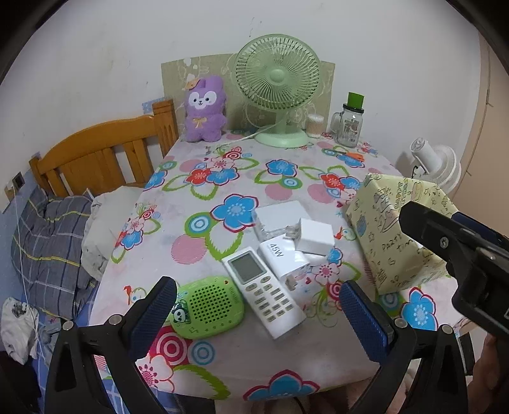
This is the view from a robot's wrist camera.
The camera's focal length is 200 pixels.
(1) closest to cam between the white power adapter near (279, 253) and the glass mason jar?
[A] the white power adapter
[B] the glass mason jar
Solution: [A] the white power adapter
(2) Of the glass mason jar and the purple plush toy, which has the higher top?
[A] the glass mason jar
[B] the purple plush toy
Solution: [B] the purple plush toy
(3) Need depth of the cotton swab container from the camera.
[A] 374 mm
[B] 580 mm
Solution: [B] 580 mm
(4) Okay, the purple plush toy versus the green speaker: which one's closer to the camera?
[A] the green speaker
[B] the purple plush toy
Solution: [A] the green speaker
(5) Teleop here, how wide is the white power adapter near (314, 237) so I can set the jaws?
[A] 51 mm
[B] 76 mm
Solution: [A] 51 mm
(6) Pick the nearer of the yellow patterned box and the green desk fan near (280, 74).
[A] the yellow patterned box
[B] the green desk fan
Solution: [A] the yellow patterned box
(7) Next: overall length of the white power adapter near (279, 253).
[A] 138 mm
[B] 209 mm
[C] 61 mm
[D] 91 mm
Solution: [C] 61 mm
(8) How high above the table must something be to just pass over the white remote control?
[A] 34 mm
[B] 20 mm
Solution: [B] 20 mm
